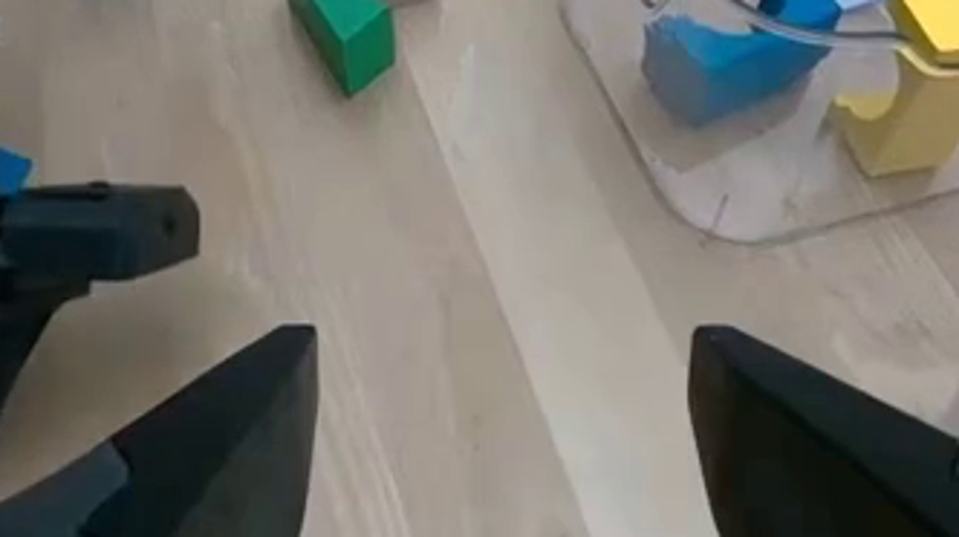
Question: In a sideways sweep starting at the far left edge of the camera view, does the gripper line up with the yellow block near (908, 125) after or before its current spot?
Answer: After.

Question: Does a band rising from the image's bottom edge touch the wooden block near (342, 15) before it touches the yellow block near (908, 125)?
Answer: No.

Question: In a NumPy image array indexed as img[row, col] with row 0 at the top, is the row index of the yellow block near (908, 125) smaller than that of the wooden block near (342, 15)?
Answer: No.

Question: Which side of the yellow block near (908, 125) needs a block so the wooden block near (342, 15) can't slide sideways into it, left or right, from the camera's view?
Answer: Left.

